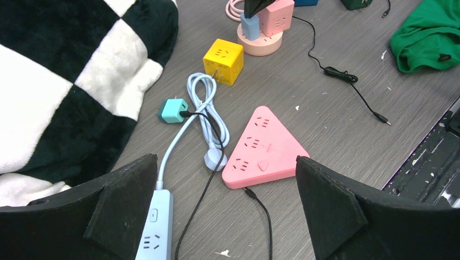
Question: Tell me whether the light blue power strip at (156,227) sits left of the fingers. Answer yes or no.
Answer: Yes.

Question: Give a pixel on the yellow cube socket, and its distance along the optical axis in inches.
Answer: (223,60), 17.0 inches

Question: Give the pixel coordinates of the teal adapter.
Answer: (173,110)

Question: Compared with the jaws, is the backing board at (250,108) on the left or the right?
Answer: I can't spot any backing board.

